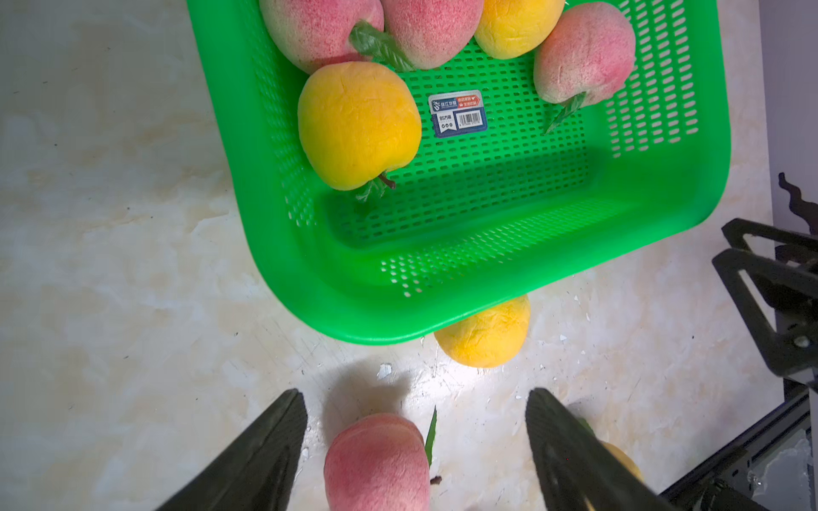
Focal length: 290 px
Query: Would you agree or disagree with calling it a mistake to say the pink peach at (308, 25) is right of the gripper from the camera's view? Return JSON.
Result: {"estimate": "agree"}
Query: After mirroring the image left-to-right, on which side of the gripper, left or right, would the pink peach sit? Return JSON.
Result: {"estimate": "right"}
